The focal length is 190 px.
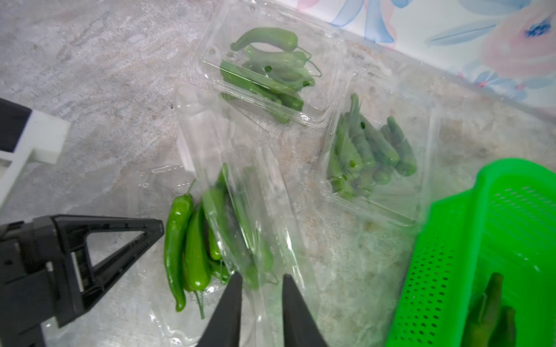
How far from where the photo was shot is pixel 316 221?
10.48 inches

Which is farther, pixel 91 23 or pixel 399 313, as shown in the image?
pixel 91 23

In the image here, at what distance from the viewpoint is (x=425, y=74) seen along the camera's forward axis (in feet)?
1.184

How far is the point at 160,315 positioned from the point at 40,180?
8.01 inches

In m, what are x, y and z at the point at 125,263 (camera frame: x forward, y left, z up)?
(0.171, 0.125, -0.074)

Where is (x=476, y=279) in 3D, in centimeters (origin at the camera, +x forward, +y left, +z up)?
(27.3, -29.2, -13.8)

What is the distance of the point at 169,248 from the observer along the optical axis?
0.198 m

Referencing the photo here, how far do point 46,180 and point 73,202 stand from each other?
0.137 feet

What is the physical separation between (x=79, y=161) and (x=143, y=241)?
0.474 ft

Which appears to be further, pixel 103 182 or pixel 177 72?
pixel 177 72

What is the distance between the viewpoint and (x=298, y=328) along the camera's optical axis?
6.3 cm

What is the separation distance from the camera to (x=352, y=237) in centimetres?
26.8

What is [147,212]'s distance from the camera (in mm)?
237

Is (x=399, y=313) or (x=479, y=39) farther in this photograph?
(x=479, y=39)

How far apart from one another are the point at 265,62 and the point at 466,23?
1.119 feet

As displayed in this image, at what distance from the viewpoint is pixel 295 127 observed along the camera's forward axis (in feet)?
0.966

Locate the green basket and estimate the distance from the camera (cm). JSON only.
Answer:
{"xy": [449, 237], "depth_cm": 22.1}

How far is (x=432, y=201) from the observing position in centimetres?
29.4
